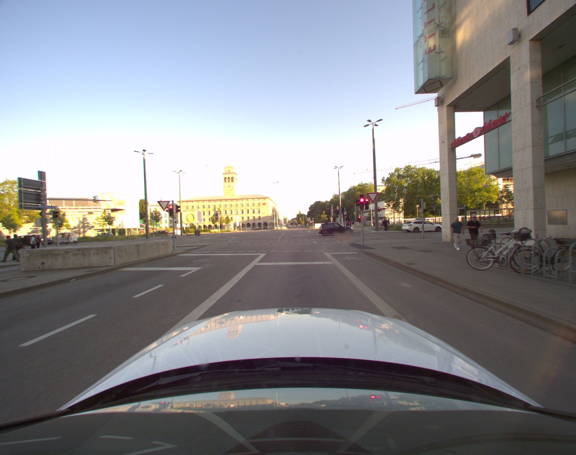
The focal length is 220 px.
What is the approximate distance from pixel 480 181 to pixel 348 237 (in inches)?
2823

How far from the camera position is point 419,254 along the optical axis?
10171mm

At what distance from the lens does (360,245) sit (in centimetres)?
1531

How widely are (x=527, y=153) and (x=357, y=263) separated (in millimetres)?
9272

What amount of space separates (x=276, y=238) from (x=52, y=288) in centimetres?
1924

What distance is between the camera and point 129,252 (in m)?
9.15

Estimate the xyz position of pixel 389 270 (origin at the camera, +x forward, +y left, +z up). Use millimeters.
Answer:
(7149, -3214, -1442)

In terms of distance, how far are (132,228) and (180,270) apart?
264 ft

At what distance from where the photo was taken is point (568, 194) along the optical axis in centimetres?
1296

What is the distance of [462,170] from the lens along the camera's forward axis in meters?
72.8

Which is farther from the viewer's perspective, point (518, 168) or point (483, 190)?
point (483, 190)

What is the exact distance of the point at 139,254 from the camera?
31.9 ft

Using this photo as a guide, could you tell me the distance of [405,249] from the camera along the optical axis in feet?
40.6

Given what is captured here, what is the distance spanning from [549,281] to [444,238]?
11.2m

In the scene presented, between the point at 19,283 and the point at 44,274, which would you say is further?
the point at 44,274

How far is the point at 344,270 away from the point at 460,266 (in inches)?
147

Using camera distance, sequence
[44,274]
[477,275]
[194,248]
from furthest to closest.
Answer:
[194,248] > [44,274] > [477,275]

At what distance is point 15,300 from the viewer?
15.6 ft

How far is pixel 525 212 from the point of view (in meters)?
9.80

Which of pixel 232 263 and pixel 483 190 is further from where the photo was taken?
pixel 483 190

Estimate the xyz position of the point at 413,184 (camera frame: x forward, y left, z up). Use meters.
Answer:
(78.47, -44.36, 14.87)

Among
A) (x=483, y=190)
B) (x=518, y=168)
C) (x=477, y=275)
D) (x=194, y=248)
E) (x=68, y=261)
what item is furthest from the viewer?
(x=483, y=190)

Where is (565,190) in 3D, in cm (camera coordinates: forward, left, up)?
(1312, -1662, 212)
